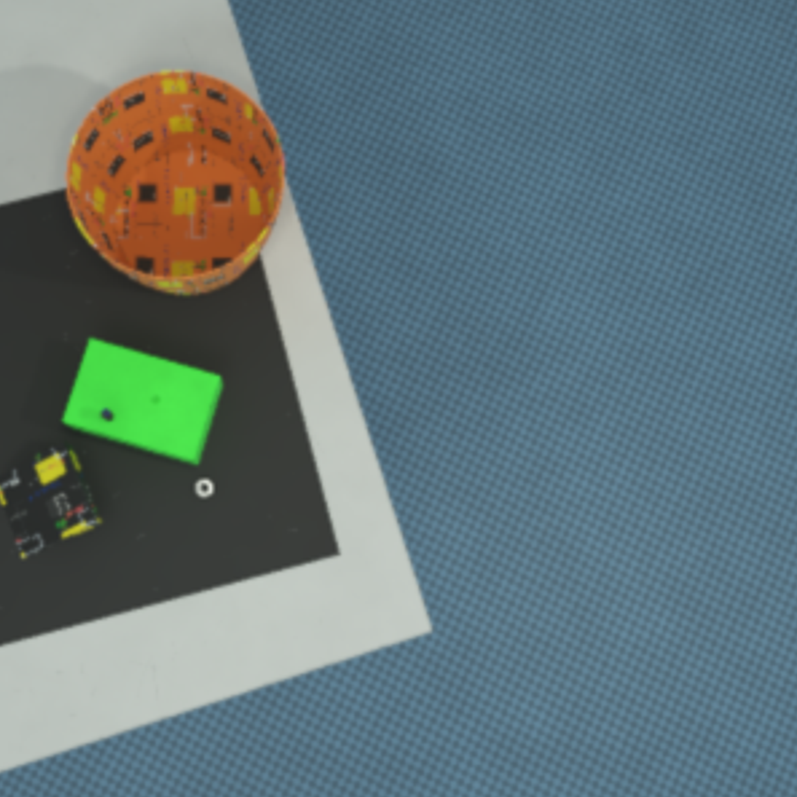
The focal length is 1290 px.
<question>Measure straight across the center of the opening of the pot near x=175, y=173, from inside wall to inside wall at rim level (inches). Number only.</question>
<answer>6.8</answer>
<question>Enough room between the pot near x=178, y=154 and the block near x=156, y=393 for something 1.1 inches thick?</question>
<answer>yep</answer>
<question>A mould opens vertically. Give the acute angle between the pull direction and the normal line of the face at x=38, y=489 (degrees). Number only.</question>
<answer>28</answer>
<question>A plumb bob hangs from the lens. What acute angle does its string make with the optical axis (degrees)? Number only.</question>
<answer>9</answer>
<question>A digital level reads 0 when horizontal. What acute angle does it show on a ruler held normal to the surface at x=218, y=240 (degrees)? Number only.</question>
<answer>90</answer>
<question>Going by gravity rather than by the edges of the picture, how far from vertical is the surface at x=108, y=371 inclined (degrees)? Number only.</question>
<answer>90</answer>
